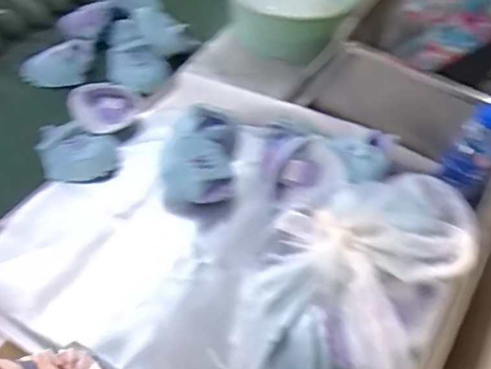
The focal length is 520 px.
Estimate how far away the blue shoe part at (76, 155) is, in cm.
93.4
